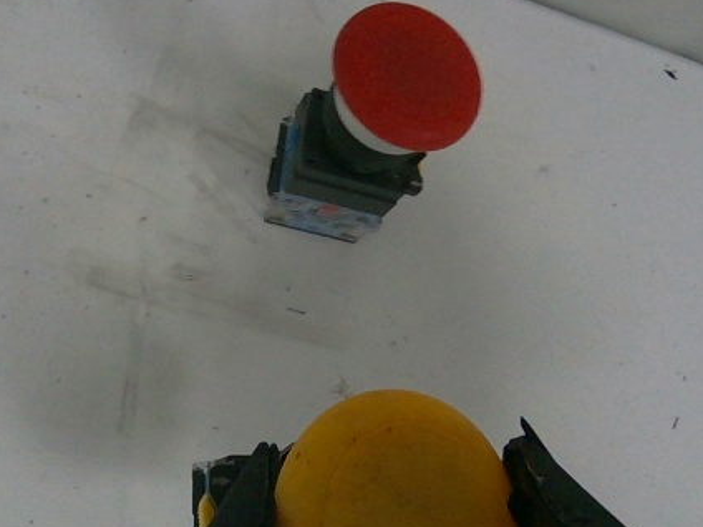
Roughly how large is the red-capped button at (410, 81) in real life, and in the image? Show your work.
True size ≈ 3.8 cm
Edges: (358, 12), (455, 140)
Size in the image = sqrt((455 - 358)^2 + (140 - 12)^2) = 161 px
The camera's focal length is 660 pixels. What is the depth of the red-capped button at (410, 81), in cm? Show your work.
Depth = focal length * true size / size in the image = 660 * 3.8 / 161 = 15.6 cm
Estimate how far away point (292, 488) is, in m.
0.089
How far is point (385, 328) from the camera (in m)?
0.218
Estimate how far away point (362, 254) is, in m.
0.222
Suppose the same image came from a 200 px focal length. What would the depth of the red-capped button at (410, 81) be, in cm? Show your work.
Depth = focal length * true size / size in the image = 200 * 3.8 / 161 = 4.7 cm
